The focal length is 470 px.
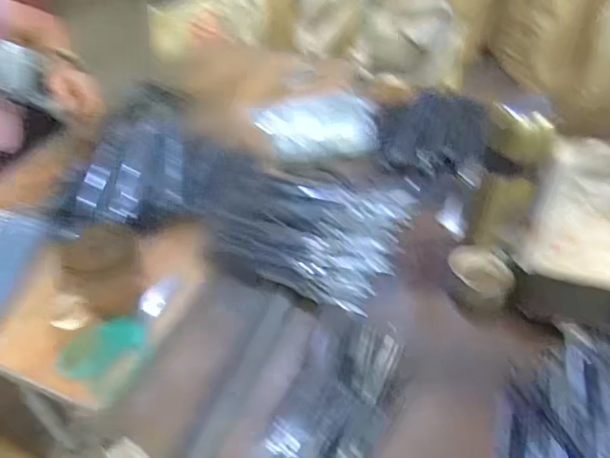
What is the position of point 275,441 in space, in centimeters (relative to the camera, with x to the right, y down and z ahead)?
(-2.8, 20.3, 44.9)

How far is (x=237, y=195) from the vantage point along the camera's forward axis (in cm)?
69.9

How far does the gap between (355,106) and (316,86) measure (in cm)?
13.1

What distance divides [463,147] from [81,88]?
2.231 ft

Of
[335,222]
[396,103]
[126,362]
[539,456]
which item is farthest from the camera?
[396,103]

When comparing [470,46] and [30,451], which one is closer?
[30,451]

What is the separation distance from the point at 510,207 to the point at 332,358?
0.27 metres

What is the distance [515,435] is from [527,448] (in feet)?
0.06

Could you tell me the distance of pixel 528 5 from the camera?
2165mm

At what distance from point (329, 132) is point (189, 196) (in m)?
0.29

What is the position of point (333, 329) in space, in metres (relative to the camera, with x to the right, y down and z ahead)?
(0.033, 0.117, 0.546)

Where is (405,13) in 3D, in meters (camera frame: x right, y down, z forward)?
(0.294, -0.628, 1.375)

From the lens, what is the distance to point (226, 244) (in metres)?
0.64

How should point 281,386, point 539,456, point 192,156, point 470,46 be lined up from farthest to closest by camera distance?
point 470,46 > point 192,156 > point 281,386 > point 539,456

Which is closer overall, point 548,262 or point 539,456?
point 539,456

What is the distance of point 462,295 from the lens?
23.48 inches

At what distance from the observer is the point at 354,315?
0.56 m

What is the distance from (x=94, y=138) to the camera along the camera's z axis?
2.811 ft

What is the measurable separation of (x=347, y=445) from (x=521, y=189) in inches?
13.13

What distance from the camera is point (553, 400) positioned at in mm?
456

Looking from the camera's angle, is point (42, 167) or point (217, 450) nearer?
point (217, 450)

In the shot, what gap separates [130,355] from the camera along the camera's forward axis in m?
0.56

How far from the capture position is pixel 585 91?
206.0cm
